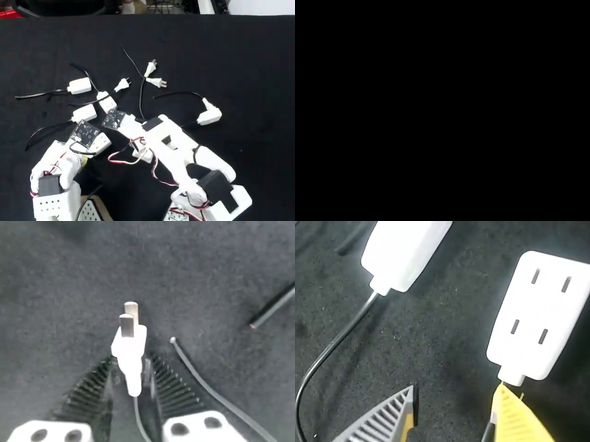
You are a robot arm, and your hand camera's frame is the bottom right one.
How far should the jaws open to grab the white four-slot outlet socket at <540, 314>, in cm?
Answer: 3.0 cm
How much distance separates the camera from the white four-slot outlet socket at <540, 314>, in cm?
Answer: That's 10.6 cm.
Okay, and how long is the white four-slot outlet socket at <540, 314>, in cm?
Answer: Approximately 5.6 cm.
